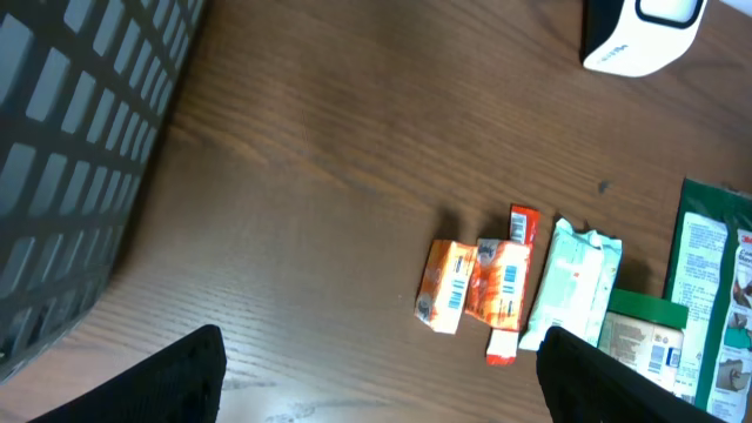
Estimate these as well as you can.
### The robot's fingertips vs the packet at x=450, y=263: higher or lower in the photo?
lower

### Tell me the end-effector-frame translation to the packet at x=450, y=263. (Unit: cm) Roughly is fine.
6 cm right; 10 cm down; 19 cm forward

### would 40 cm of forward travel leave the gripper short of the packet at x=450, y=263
nope

